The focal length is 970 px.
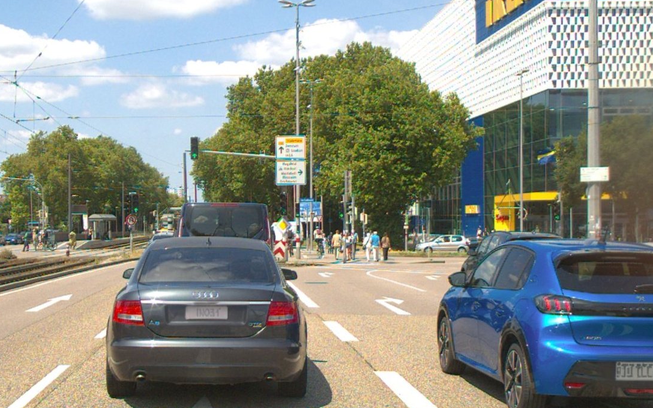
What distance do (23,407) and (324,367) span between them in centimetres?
376

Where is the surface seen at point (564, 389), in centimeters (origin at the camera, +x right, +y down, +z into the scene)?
(173, 130, 723)

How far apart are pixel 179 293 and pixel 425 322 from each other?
926 centimetres

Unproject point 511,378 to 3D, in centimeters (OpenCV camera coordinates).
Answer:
(160, 145, 855)

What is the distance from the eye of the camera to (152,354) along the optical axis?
311 inches

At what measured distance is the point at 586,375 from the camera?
7.23 meters

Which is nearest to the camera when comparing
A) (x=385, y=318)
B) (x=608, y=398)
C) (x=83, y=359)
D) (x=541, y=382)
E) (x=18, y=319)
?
(x=608, y=398)

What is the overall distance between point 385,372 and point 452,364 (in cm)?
111

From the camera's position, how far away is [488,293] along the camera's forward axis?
379 inches

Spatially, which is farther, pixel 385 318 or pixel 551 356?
pixel 385 318

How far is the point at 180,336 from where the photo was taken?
26.2ft

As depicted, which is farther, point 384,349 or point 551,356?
point 384,349

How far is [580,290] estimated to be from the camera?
24.8 feet

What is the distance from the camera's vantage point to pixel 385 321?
16820 millimetres

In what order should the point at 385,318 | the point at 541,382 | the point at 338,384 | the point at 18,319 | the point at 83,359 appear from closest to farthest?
the point at 541,382 → the point at 338,384 → the point at 83,359 → the point at 18,319 → the point at 385,318

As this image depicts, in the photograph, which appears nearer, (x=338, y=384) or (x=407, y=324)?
(x=338, y=384)

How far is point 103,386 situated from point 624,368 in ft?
15.9

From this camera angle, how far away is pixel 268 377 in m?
8.13

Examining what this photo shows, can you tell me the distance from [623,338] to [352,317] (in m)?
10.3

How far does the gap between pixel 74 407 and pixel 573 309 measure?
13.7 feet

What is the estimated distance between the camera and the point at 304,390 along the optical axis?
28.6ft

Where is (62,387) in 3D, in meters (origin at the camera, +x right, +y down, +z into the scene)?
(-2.56, 1.70, 9.17)

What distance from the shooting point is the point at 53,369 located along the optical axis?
1042 centimetres
